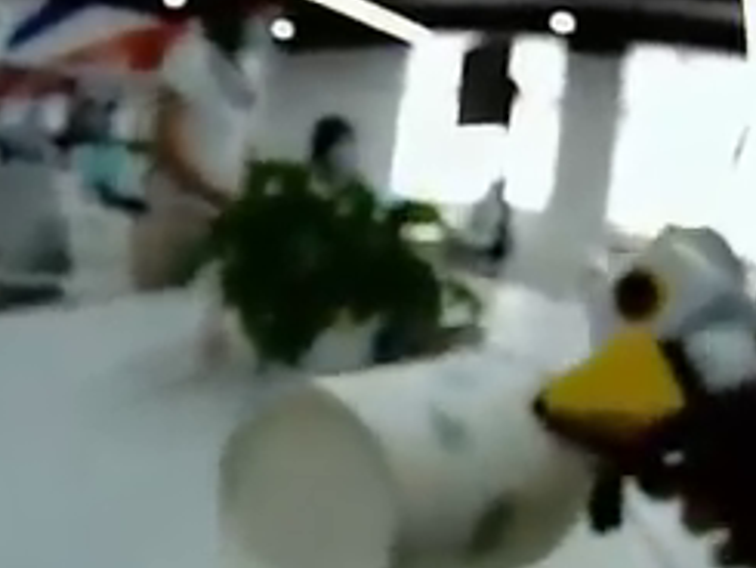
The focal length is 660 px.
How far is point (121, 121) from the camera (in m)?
5.332
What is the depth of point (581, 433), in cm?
17.2
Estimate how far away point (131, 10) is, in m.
5.229
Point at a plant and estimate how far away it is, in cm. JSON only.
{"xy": [313, 257], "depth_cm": 77.8}
